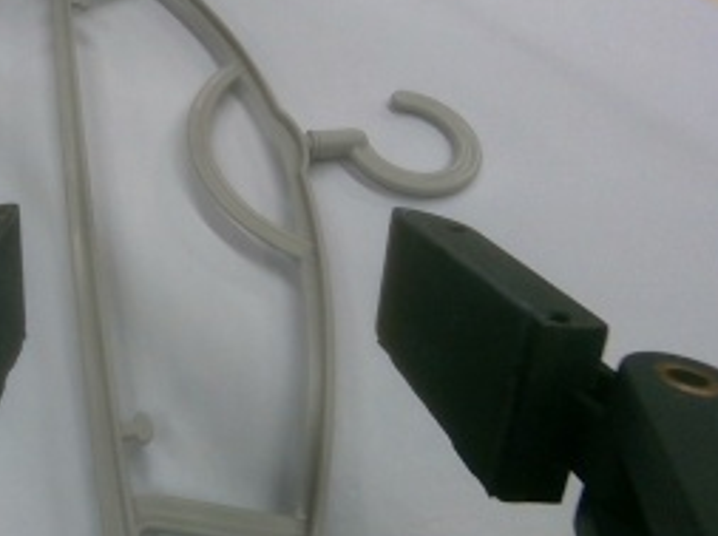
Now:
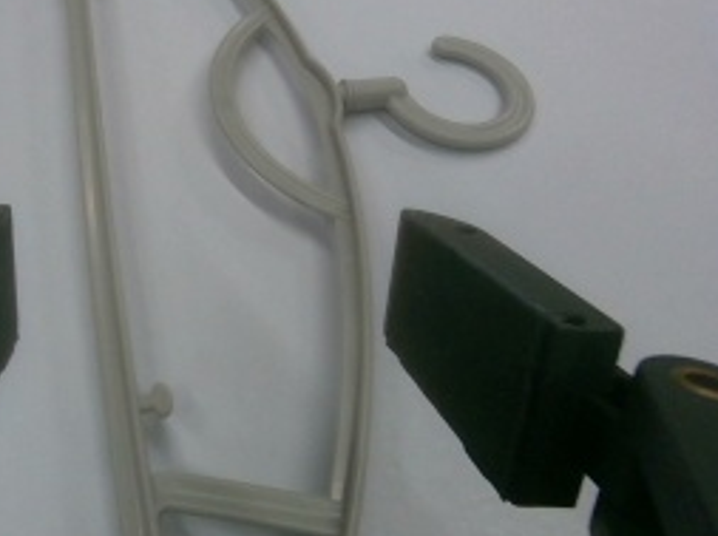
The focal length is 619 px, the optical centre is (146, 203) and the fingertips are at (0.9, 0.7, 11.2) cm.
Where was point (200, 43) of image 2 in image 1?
[178, 93]
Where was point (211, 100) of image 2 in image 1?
[188, 147]
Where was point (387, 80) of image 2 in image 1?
[349, 131]
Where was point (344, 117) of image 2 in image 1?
[311, 165]
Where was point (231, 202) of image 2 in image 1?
[206, 244]
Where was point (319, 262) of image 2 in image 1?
[287, 300]
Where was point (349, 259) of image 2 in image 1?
[314, 297]
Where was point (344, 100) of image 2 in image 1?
[311, 149]
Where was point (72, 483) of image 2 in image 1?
[59, 506]
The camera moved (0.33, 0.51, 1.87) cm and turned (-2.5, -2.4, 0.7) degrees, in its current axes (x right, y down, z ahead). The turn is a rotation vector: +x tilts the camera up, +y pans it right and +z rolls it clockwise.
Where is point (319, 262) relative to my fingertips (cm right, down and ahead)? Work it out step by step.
Same point in image 1: (287, 300)
Lens distortion: small
Corrected for the turn = (287, 300) rotated by (2.5, 2.4, -0.7) degrees = (315, 271)
Disparity in y = 271 - 262 = 9 px, too small to triangulate
Depth ≈ 22.2 cm
Right of the camera = (x - centre x) × depth / focal length = (319 - 146) × 22.2 / 619 = 6.2 cm
Down from the camera = (y - centre y) × depth / focal length = (262 - 203) × 22.2 / 619 = 2.1 cm
From the fingertips = (right, down, depth) - fingertips = (6.2, 2.1, 22.2) - (0.9, 0.7, 11.2) = (5.3, 1.4, 11.0) cm
Would the fingertips close on that exact spot? no
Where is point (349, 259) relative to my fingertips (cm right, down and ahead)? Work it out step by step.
Same point in image 1: (314, 297)
Lens distortion: small
Corrected for the turn = (314, 297) rotated by (2.5, 2.4, -0.7) degrees = (342, 268)
Disparity in y = 268 - 259 = 9 px, too small to triangulate
Depth ≈ 22.2 cm
Right of the camera = (x - centre x) × depth / focal length = (349 - 146) × 22.2 / 619 = 7.3 cm
Down from the camera = (y - centre y) × depth / focal length = (259 - 203) × 22.2 / 619 = 2.0 cm
From the fingertips = (right, down, depth) - fingertips = (7.3, 2.0, 22.2) - (0.9, 0.7, 11.2) = (6.4, 1.3, 11.0) cm
Would the fingertips close on that exact spot? no
